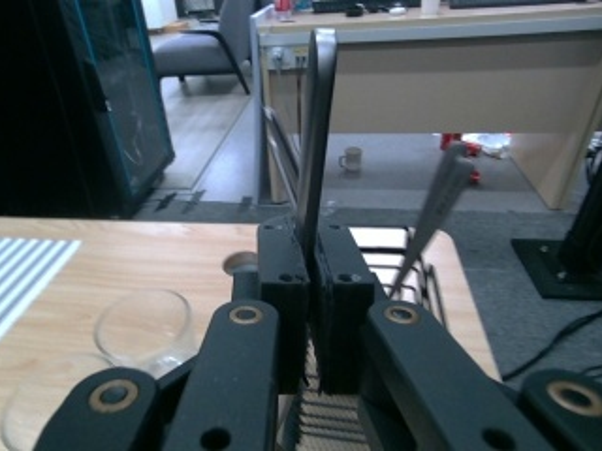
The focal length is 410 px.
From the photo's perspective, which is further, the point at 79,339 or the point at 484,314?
the point at 484,314

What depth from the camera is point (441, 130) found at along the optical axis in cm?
164.1

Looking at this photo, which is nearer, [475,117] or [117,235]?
[117,235]

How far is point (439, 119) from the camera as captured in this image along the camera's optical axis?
5.300 feet

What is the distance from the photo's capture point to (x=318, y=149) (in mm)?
84

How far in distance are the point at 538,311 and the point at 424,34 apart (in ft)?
3.182

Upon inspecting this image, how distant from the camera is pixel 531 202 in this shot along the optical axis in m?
1.825

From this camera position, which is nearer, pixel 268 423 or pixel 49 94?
pixel 268 423

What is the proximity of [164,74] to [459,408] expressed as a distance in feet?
11.354

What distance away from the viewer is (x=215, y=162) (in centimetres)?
227.3

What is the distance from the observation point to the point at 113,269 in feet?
1.601

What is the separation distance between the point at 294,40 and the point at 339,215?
72.1 centimetres

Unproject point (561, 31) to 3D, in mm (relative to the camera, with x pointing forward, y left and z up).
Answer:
(1392, -838, 631)

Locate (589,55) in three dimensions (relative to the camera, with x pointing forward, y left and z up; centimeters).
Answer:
(144.8, -96.1, 57.0)

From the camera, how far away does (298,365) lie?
3.24 inches

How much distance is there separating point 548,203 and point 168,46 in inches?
107.12

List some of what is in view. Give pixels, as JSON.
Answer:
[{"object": "flat utensil handle", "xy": [316, 113]}]

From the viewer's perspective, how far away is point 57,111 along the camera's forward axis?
130.7 cm
